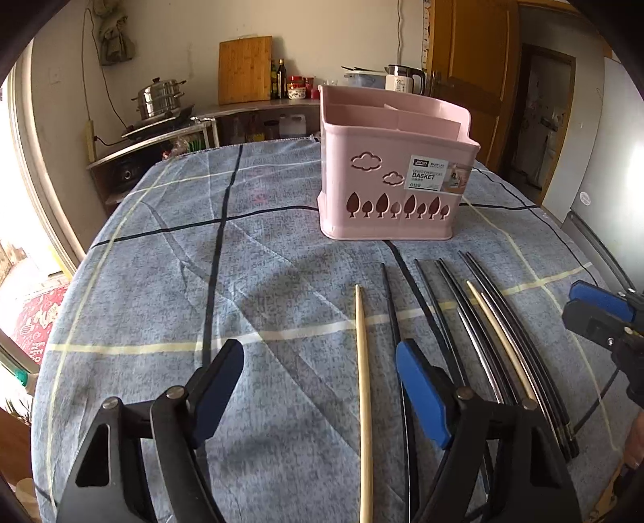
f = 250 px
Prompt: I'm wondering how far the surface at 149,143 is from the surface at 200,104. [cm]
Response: 51.5

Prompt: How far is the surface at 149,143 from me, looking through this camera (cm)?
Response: 81.4

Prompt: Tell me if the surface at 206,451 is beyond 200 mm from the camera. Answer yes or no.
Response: No

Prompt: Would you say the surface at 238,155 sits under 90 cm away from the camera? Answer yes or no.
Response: Yes

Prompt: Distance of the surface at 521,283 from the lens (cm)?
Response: 19.4

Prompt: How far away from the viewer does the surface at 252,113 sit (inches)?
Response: 44.7

